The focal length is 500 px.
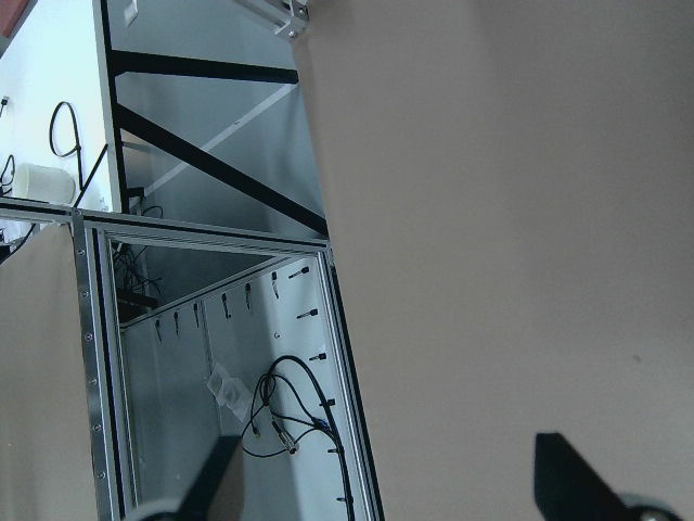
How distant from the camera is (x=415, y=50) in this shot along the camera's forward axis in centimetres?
53.0

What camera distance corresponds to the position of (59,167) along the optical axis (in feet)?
4.024

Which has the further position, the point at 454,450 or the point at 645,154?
the point at 454,450

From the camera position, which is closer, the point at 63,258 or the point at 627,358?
the point at 627,358

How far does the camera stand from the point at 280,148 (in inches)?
74.78

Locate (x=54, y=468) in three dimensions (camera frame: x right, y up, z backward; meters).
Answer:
(-0.572, -0.400, -0.981)

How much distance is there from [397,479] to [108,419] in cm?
63.8

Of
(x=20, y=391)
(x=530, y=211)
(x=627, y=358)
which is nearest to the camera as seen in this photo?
(x=627, y=358)

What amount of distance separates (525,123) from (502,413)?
258 mm

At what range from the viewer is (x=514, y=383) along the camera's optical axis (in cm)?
43.8

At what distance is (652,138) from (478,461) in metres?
0.307

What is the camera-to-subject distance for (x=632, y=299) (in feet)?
1.264

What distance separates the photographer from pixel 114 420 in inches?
36.23

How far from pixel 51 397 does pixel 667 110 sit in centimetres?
111.6

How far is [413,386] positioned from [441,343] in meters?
0.054

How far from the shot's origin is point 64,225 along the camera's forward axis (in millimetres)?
1027

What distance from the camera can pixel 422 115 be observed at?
0.518 m

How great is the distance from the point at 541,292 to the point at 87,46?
1.191m

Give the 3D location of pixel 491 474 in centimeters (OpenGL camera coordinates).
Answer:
(12.9, -18.9, -45.0)

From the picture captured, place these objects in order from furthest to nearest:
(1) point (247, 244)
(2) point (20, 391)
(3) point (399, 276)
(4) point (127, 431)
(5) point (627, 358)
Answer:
1. (1) point (247, 244)
2. (2) point (20, 391)
3. (4) point (127, 431)
4. (3) point (399, 276)
5. (5) point (627, 358)

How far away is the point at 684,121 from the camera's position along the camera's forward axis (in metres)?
0.372

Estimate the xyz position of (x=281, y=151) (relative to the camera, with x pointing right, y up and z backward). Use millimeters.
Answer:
(-249, 421, -1898)

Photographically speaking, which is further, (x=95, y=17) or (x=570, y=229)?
(x=95, y=17)
